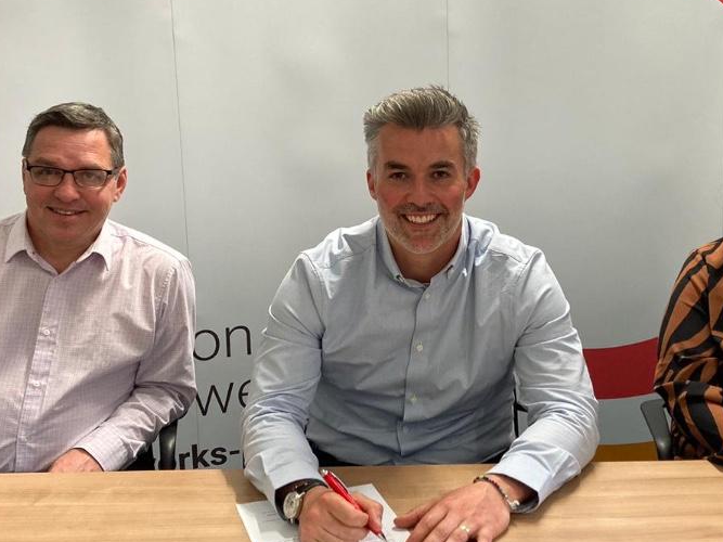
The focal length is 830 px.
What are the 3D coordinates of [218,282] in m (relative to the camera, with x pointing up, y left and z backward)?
(-0.04, 0.49, -2.91)

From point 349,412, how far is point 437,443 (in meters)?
0.24

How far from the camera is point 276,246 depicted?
2888 mm

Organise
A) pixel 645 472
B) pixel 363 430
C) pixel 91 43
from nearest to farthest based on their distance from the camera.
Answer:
pixel 645 472 → pixel 363 430 → pixel 91 43

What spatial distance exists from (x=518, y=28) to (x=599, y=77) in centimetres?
32

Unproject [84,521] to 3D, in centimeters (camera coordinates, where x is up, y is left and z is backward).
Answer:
(-47, 52, -159)

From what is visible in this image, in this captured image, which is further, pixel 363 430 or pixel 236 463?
pixel 236 463

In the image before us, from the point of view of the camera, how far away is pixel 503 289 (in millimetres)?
1989

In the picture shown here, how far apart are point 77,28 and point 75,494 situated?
1.65m

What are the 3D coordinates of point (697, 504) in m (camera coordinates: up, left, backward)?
(-0.45, -0.65, -1.56)

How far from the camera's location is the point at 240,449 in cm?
302

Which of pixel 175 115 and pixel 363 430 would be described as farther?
pixel 175 115

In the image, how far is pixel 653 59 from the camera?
274 cm

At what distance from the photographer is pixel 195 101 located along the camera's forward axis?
2788mm

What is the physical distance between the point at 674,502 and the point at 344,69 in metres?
1.77

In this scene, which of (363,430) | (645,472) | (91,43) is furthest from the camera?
(91,43)

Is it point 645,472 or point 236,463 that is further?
point 236,463

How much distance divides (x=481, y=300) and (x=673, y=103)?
126 cm

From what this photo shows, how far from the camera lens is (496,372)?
205 cm

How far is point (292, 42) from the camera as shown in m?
2.76

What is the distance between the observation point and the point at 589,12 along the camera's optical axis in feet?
8.93

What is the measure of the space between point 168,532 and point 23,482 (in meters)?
0.43

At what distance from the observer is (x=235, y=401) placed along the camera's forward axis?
298cm
